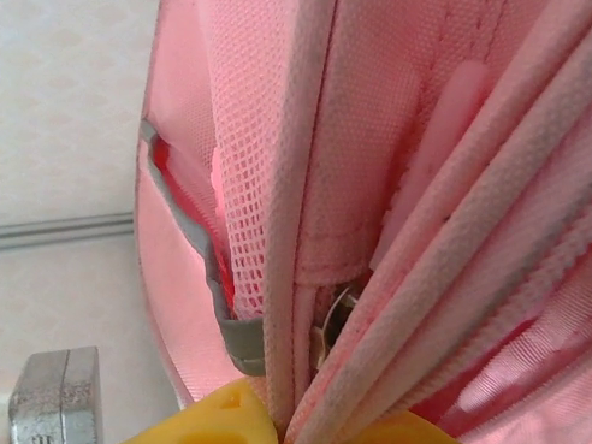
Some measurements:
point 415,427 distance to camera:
3 inches
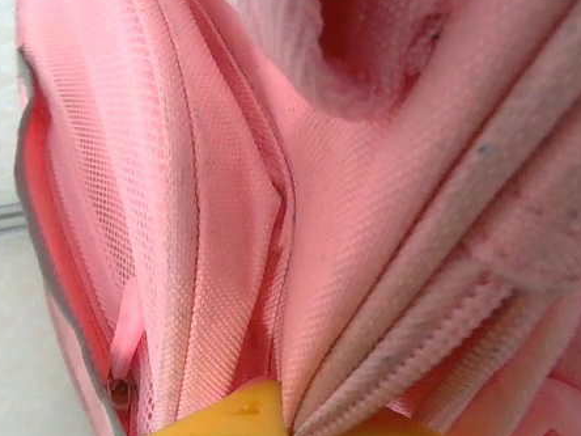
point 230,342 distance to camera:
4 inches
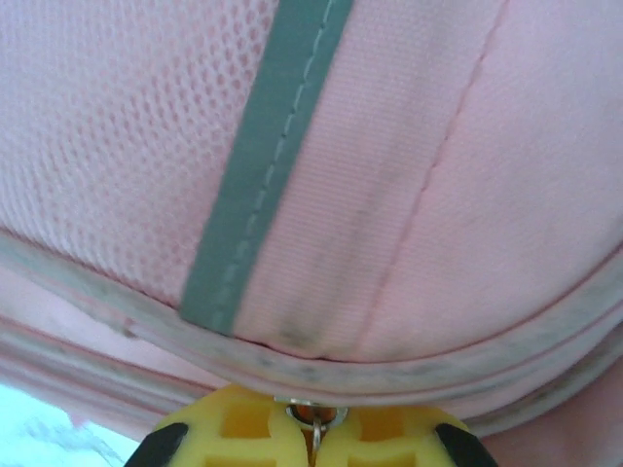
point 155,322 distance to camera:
3 inches
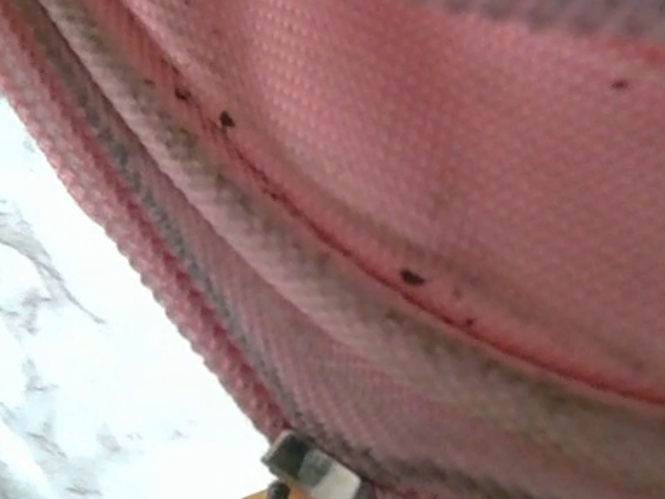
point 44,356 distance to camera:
9 inches
